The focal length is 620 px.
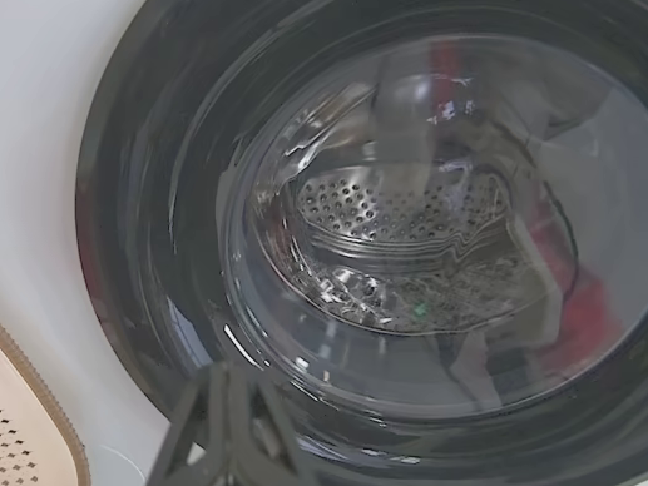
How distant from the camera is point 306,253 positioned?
0.468m

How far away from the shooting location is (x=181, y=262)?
0.432m

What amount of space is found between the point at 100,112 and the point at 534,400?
38.1cm

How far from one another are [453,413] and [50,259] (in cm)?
34.7

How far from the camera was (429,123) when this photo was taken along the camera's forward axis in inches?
16.41

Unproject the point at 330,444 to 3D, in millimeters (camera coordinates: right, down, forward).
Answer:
(5, 165, 493)

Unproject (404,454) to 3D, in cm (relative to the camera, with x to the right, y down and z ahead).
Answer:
(6.5, 17.3, 49.9)

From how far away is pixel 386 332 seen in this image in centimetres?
50.5

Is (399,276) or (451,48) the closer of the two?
(451,48)

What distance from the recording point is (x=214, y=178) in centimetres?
40.9

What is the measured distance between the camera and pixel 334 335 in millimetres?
497

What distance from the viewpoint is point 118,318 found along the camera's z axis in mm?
451

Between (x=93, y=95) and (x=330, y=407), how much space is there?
11.67 inches

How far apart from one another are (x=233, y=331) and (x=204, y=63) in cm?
20.5

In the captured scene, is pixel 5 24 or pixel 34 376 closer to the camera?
pixel 5 24

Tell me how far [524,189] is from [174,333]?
271 mm

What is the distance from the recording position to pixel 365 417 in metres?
0.496

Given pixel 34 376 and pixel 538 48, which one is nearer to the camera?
pixel 538 48

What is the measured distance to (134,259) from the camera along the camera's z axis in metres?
0.424

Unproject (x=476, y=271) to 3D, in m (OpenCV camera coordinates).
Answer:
(0.112, 0.022, 0.476)

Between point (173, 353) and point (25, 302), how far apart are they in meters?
0.147
